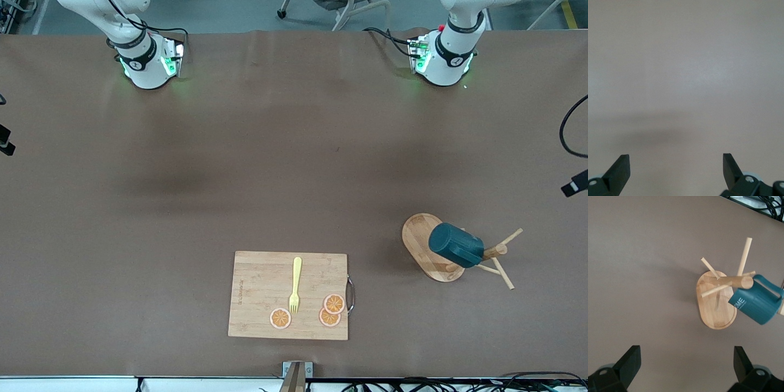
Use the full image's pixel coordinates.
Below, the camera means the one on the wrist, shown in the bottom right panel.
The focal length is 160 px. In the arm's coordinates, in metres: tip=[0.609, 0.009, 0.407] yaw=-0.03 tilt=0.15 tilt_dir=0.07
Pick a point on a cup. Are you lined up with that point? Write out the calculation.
Cup: pixel (759, 304)
Where the gripper would land: (677, 305)
Offset right in the picture ≈ 0.171 m
Offset up in the picture ≈ 0.026 m
Picture right, in the arm's axes = (cos(yaw), sin(yaw)) = (cos(-0.03), sin(-0.03)) = (1.000, -0.030)
Picture up, in the arm's axes = (-sin(yaw), cos(yaw)) = (0.030, 1.000)
Move = offset right × picture right + offset up × picture up = 0.171 × (1.000, -0.030) + 0.026 × (0.030, 1.000) = (0.172, 0.021) m
Target = tip + move = (0.609, 0.009) + (0.172, 0.021) = (0.781, 0.030) m
Distance to move = √(0.172² + 0.021²) = 0.173 m
Lined up (within 0.02 m)? 0.173 ≥ 0.02, so no
